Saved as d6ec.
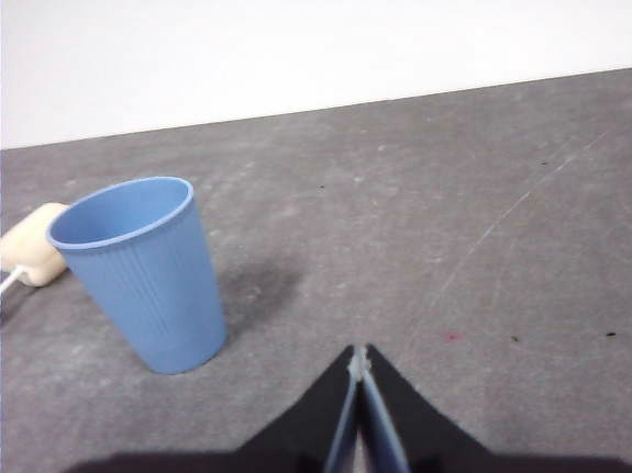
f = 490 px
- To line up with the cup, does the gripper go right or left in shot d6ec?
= left
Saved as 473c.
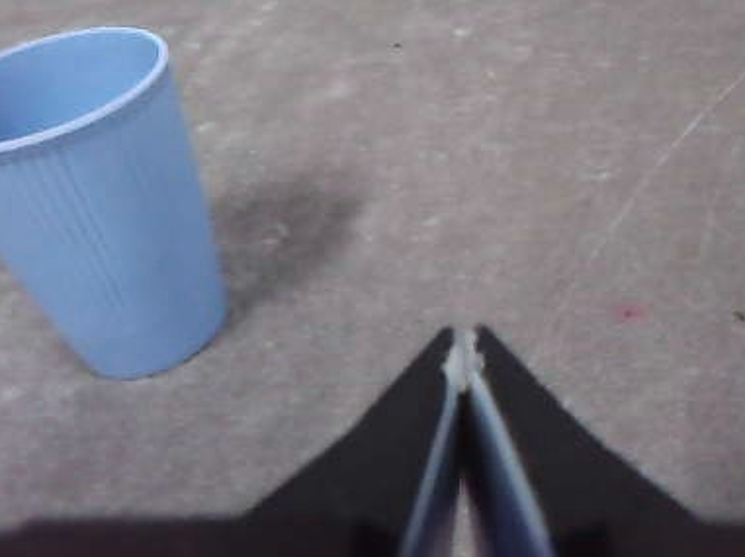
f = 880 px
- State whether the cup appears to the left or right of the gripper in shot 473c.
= left
